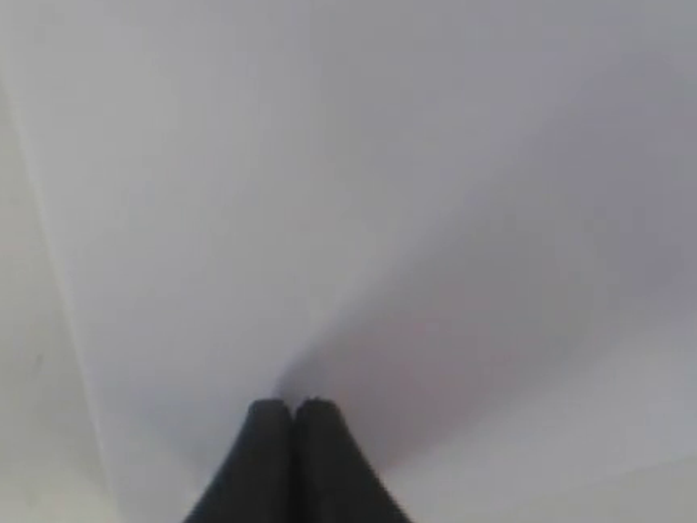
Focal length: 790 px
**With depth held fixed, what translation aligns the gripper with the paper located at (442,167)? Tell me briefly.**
That's 2 cm to the right and 4 cm up.

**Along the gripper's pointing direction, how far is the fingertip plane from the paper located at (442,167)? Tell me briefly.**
Estimated 2 cm.

